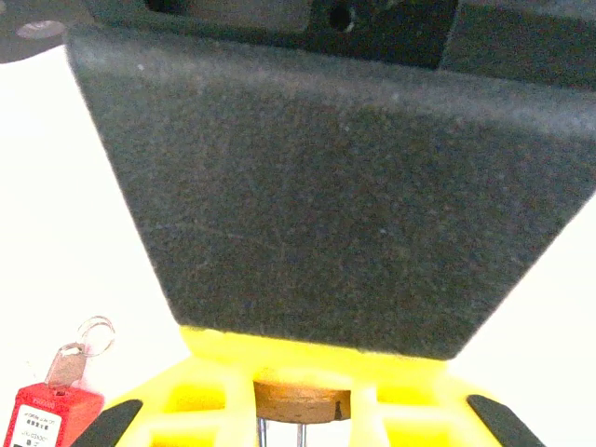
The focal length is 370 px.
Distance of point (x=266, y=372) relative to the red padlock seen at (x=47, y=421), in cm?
Approximately 19.2 cm.
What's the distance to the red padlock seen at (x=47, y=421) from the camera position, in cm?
Approximately 18.7 cm.
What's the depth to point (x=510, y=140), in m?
Approximately 0.036 m.
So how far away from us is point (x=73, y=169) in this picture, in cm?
Approximately 24.4 cm.
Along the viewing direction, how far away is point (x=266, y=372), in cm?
Approximately 6.2 cm.
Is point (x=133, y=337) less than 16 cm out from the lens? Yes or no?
No.
